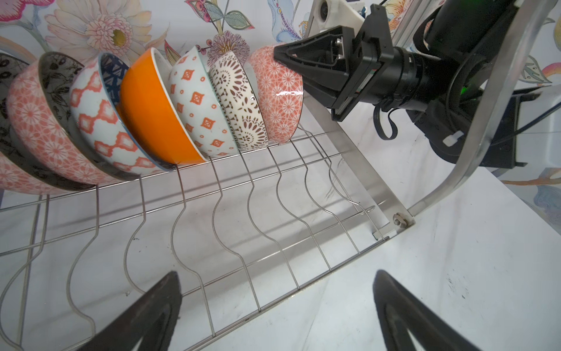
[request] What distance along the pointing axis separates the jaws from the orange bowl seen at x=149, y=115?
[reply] Roughly 0.104 m.
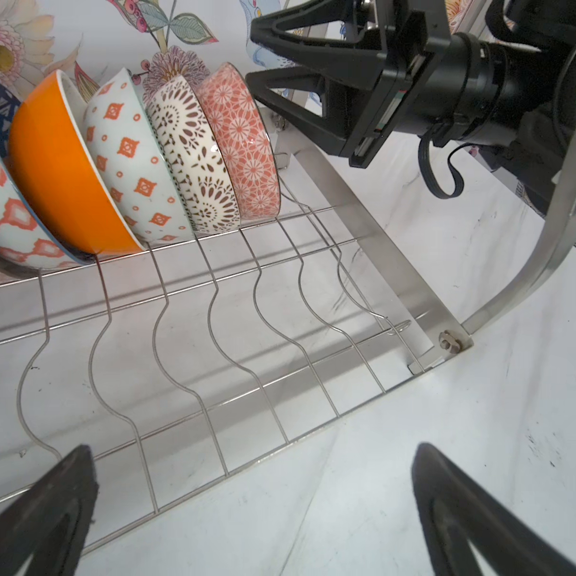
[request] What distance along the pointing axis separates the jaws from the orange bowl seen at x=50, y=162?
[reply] Roughly 0.118 m.
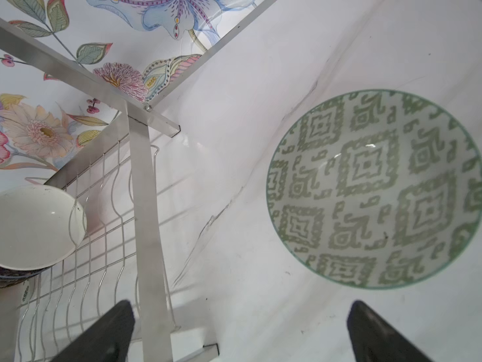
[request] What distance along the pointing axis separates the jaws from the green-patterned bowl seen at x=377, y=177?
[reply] Roughly 0.105 m.
